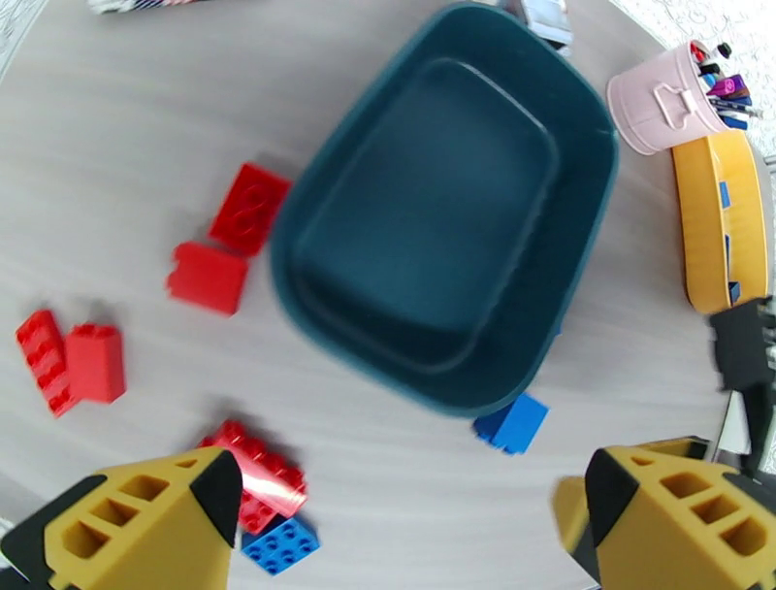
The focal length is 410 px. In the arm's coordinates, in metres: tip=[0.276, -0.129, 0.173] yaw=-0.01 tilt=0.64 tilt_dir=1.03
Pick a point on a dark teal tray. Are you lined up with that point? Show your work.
Dark teal tray: pixel (432, 238)
Spot straight below the gripper: (308, 379)
Gap right in the image ≈ 0.081 m
Gap up in the image ≈ 0.093 m
Image right, in the arm's axes = (cos(yaw), sin(yaw)) = (cos(-0.01), sin(-0.01)) = (1.000, -0.010)
Image up, in the arm's axes = (-sin(yaw), cos(yaw)) = (0.010, 1.000)
Move = gap right × image right + gap up × image up = 0.081 × (1.000, -0.010) + 0.093 × (0.010, 1.000) = (0.082, 0.092) m
Goal = tip + move = (0.276, -0.129) + (0.082, 0.092) = (0.358, -0.037) m
Distance to move = √(0.082² + 0.092²) = 0.123 m
Lined up (within 0.02 m)? 0.123 ≥ 0.02, so no
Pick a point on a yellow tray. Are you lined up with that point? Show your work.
Yellow tray: pixel (712, 271)
Spot straight below the gripper: (308, 379)
Gap right in the image ≈ 0.380 m
Gap up in the image ≈ 0.080 m
Image right, in the arm's axes = (cos(yaw), sin(yaw)) = (cos(-0.01), sin(-0.01)) = (1.000, -0.010)
Image up, in the arm's axes = (-sin(yaw), cos(yaw)) = (0.010, 1.000)
Move = gap right × image right + gap up × image up = 0.380 × (1.000, -0.010) + 0.080 × (0.010, 1.000) = (0.381, 0.076) m
Goal = tip + move = (0.276, -0.129) + (0.381, 0.076) = (0.657, -0.053) m
Distance to move = √(0.381² + 0.076²) = 0.389 m
Lined up (within 0.02 m)? 0.389 ≥ 0.02, so no
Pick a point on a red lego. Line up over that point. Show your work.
Red lego: pixel (241, 226)
Spot straight below the gripper: (308, 379)
Gap right in the image ≈ -0.043 m
Gap up in the image ≈ 0.091 m
Image right, in the arm's axes = (cos(yaw), sin(yaw)) = (cos(-0.01), sin(-0.01)) = (1.000, -0.010)
Image up, in the arm's axes = (-sin(yaw), cos(yaw)) = (0.010, 1.000)
Move = gap right × image right + gap up × image up = -0.043 × (1.000, -0.010) + 0.091 × (0.010, 1.000) = (-0.042, 0.091) m
Goal = tip + move = (0.276, -0.129) + (-0.042, 0.091) = (0.234, -0.038) m
Distance to move = √((-0.042)² + 0.091²) = 0.100 m
Already lined up (within 0.02 m)? 0.100 ≥ 0.02, so no
